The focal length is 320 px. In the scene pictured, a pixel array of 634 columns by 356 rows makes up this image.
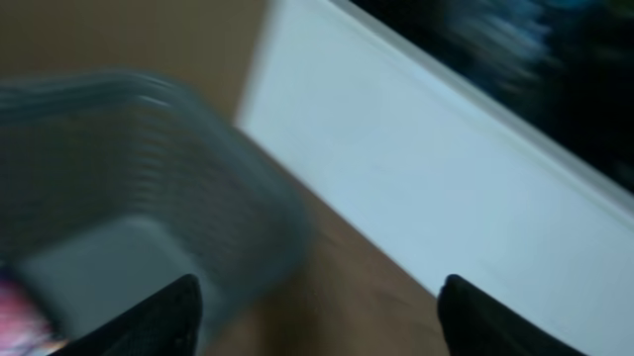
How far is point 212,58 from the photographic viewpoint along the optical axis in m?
0.781

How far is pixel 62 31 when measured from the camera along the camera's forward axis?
69.7 cm

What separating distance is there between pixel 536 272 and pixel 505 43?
17.77 inches

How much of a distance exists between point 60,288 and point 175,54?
60.1 centimetres

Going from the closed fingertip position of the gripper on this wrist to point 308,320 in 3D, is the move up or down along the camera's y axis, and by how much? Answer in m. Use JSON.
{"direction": "down", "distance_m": 0.211}

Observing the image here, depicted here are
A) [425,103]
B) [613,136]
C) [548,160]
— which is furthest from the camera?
[613,136]

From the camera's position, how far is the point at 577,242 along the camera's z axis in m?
0.494

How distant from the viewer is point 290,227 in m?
0.362

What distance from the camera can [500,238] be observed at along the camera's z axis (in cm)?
55.7

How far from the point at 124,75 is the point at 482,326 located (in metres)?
0.413

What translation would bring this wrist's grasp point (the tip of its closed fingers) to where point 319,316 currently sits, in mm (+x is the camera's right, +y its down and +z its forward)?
(1, 210, 469)

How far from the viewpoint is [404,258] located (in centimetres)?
69.2

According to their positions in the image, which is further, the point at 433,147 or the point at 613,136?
the point at 613,136

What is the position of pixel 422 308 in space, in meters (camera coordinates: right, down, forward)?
(0.213, 0.268, 0.662)

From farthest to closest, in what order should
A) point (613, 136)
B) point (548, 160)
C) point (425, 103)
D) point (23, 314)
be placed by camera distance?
1. point (613, 136)
2. point (425, 103)
3. point (548, 160)
4. point (23, 314)

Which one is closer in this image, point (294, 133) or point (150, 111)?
point (150, 111)

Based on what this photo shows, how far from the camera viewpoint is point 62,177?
387 mm

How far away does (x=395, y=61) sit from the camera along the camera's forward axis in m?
0.546

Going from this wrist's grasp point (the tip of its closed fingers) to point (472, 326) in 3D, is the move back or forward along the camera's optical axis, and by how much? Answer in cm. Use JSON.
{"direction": "back", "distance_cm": 2.0}

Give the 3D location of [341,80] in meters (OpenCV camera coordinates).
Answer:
(0.042, -0.188, 0.616)

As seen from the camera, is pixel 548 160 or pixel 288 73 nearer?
pixel 548 160

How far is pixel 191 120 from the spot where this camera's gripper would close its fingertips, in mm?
336

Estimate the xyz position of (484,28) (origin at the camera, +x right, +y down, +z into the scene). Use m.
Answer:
(0.344, -0.313, 0.661)

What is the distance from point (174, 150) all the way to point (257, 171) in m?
0.131

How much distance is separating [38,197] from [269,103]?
0.467m

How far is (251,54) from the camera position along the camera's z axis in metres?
0.716

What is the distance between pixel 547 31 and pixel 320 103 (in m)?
0.457
